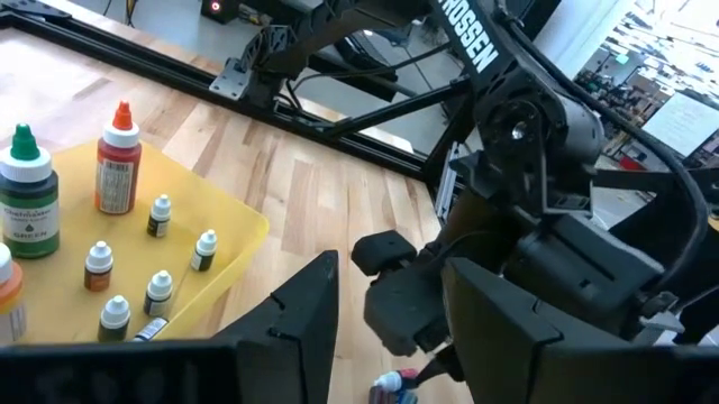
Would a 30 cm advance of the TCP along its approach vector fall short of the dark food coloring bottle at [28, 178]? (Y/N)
N
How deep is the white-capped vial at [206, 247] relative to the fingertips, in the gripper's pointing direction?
21.5 cm
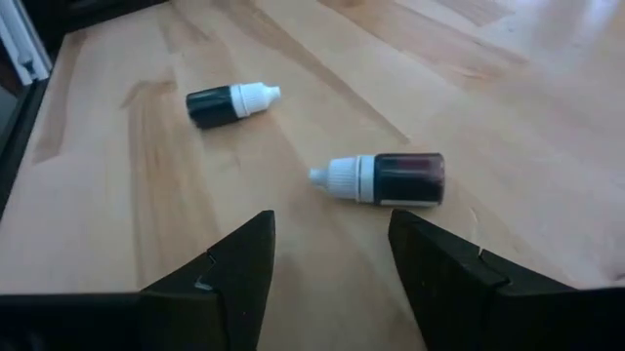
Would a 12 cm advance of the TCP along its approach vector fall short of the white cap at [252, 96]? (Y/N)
N
